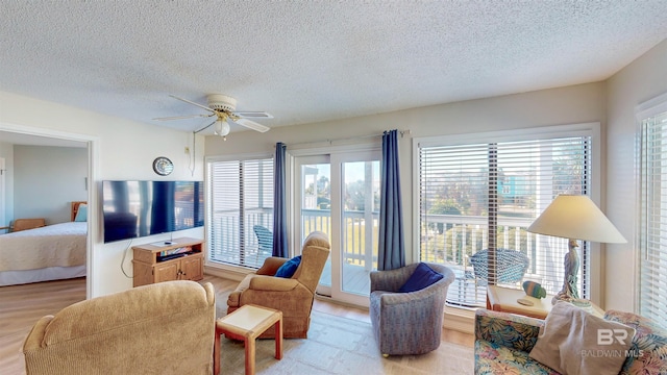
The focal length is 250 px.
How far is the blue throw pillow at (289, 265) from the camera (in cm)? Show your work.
Endpoints: (274, 276), (301, 255)
True size: about 35.8 cm
Size in the image = sqrt((301 - 274)^2 + (276 - 255)^2) = 34 px
Depth = focal length * true size / size in the image = 250 * 35.8 / 34 = 263.2 cm
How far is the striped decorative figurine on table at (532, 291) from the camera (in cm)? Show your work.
Endpoints: (522, 287), (546, 293)
True size: about 20.1 cm
Size in the image = sqrt((546 - 522)^2 + (293 - 287)^2) = 25 px
Depth = focal length * true size / size in the image = 250 * 20.1 / 25 = 201.0 cm
